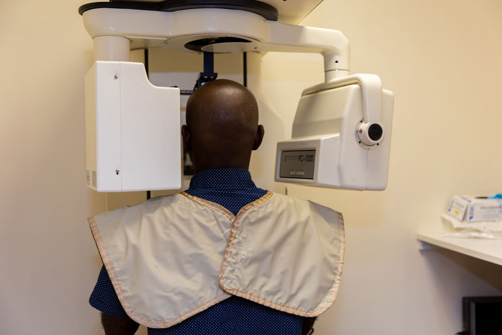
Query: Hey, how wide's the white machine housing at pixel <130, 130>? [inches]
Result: About 7.9 in
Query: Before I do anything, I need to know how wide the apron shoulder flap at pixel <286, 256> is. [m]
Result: About 0.260 m
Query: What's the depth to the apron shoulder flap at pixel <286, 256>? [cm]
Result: About 158.6 cm
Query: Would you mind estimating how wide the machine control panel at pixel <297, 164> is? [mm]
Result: About 86 mm
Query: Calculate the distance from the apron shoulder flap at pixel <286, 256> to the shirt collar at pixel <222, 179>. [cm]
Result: About 21.6 cm
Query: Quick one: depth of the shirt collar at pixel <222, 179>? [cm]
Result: About 162.2 cm
